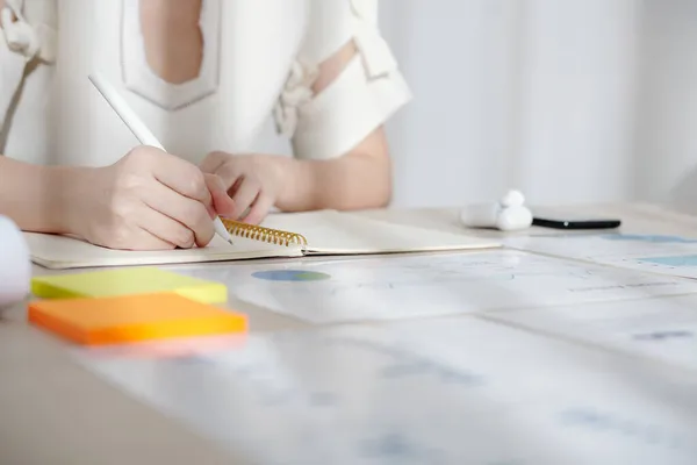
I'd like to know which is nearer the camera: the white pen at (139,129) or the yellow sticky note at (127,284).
the yellow sticky note

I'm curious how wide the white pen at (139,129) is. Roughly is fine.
1 cm

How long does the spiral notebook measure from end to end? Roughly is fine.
28 cm

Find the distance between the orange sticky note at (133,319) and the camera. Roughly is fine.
61 cm

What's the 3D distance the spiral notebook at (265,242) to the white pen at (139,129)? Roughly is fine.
10 cm

